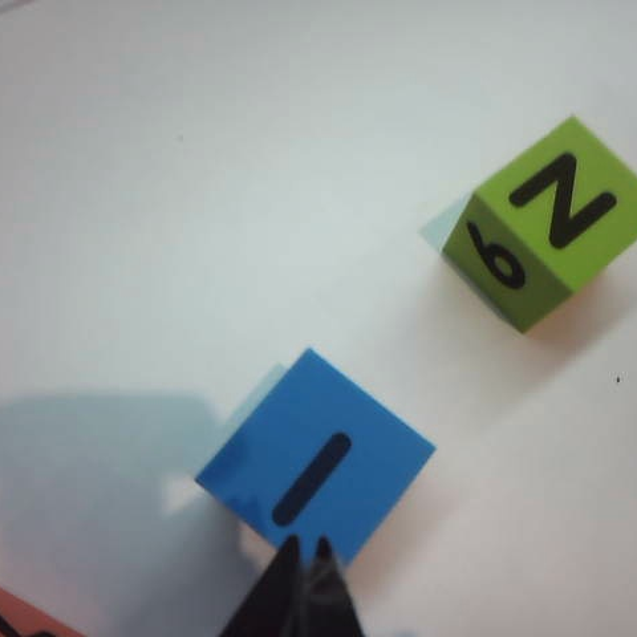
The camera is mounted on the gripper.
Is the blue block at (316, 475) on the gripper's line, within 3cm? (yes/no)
No
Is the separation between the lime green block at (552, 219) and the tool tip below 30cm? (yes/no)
Yes
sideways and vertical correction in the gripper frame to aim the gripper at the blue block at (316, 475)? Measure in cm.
left 0.5, down 4.3
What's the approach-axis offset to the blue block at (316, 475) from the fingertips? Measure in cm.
6.4
